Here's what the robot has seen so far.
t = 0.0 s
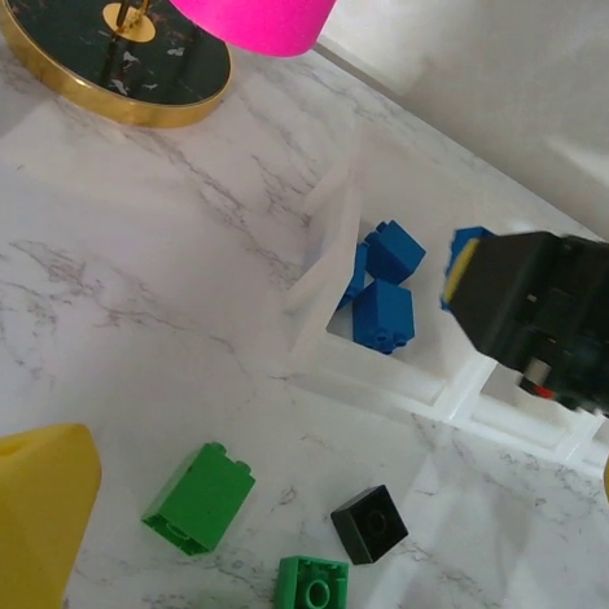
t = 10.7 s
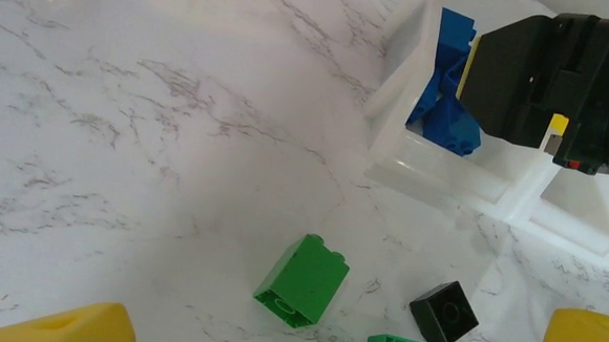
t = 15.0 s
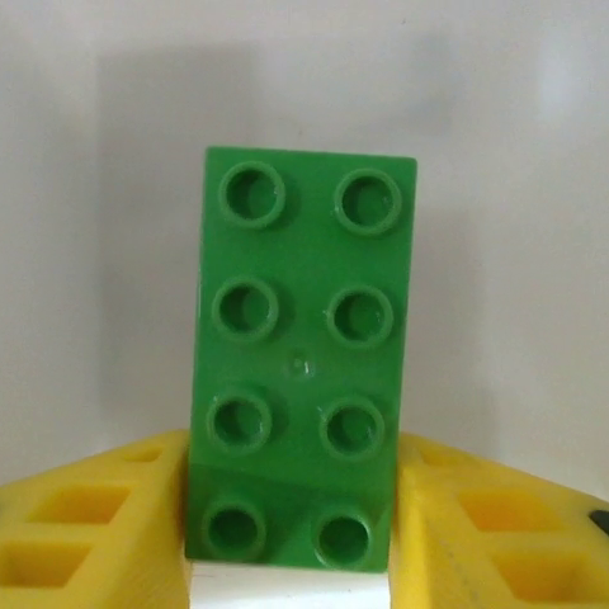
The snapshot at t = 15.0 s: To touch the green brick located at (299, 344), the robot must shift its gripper 0.001 metres to the right, 0.028 metres up and 0.003 metres back.
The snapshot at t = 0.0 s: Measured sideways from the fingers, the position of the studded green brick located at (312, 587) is 0.020 metres to the left.
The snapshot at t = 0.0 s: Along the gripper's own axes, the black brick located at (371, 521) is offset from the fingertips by 0.011 metres to the right, 0.182 metres down and 0.120 metres forward.
